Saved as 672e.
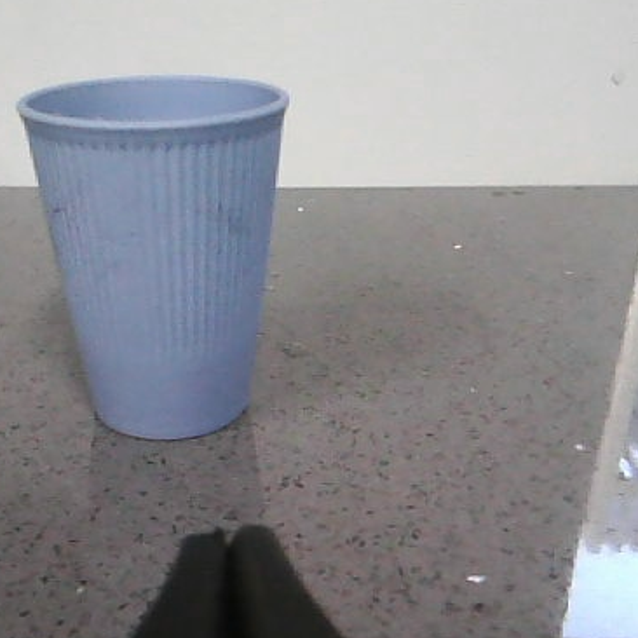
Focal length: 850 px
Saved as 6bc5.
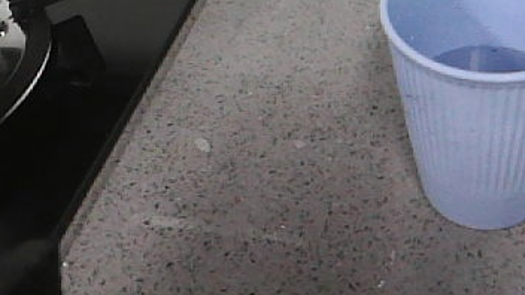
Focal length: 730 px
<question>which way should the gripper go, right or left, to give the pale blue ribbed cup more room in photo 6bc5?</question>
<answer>left</answer>
